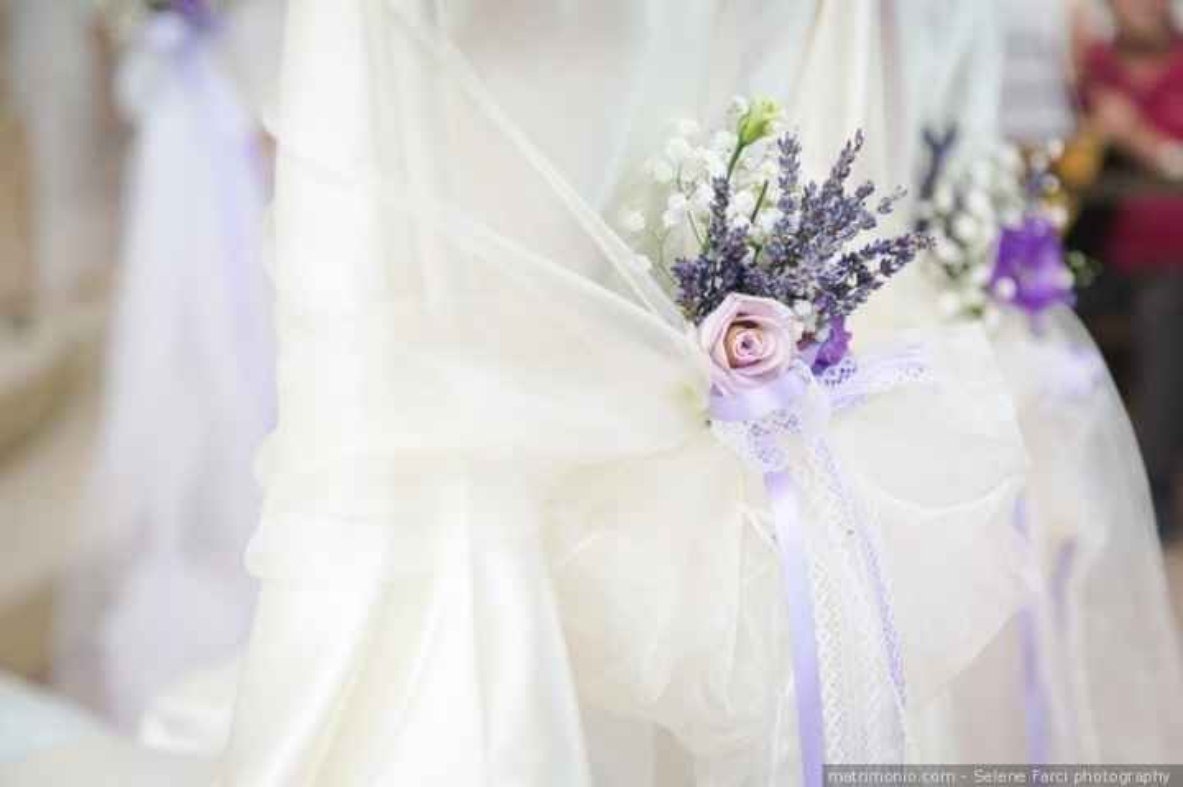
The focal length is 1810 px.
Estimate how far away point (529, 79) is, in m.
1.013
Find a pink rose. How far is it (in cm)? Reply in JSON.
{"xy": [750, 340], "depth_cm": 99.0}
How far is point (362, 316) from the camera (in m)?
0.974
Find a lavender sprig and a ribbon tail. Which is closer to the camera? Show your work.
Lavender sprig: at (799, 243), depth ~ 100.4 cm
Ribbon tail: at (1031, 664), depth ~ 124.8 cm
Compare the depths: 100.4 < 124.8
Closer to the camera: lavender sprig
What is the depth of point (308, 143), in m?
0.974
